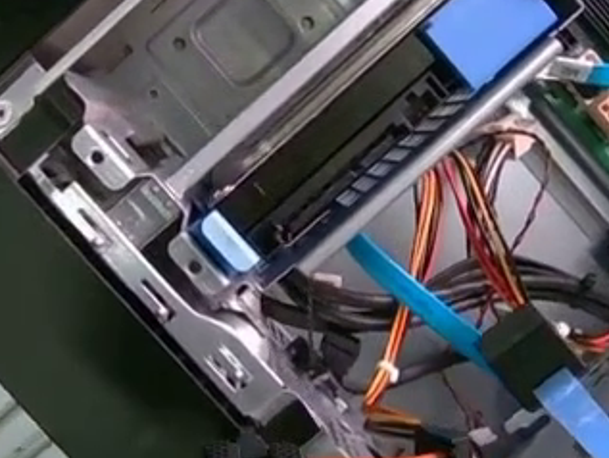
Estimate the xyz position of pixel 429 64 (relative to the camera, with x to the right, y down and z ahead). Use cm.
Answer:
(3.0, -4.1, 19.0)

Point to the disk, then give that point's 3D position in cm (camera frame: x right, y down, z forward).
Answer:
(350,162), at (1.1, -1.7, 19.2)

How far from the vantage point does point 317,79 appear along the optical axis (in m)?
0.192

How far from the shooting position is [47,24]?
161 millimetres

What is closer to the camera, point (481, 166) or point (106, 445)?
point (106, 445)

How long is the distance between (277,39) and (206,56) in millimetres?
32

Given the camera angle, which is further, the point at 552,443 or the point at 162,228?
the point at 552,443

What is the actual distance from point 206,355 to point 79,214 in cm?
4.4

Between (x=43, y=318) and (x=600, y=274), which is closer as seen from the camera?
(x=43, y=318)

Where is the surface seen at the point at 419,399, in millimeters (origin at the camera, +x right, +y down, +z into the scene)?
(51, 76, 358)

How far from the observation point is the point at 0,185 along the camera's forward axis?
6.50 inches

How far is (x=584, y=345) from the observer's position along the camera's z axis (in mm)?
309

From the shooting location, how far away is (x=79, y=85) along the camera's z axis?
188 mm

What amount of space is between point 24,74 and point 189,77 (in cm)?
16.6

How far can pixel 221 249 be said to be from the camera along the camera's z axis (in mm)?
181

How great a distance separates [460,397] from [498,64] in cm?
20.7

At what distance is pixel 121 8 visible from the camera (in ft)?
0.550

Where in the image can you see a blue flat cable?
(437, 316)

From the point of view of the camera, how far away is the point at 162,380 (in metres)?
0.175
